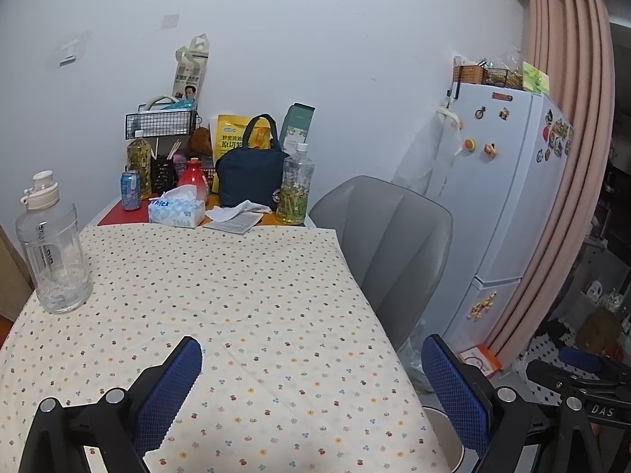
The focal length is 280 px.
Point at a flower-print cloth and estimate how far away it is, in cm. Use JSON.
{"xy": [229, 315], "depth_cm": 43.0}
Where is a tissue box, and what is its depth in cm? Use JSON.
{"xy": [178, 211], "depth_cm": 63.0}
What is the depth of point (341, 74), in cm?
97.2
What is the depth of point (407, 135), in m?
1.184
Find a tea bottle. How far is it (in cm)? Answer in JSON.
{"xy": [295, 189], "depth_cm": 74.9}
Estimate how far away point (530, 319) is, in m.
1.119
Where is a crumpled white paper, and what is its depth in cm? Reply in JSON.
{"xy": [238, 210], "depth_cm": 76.7}
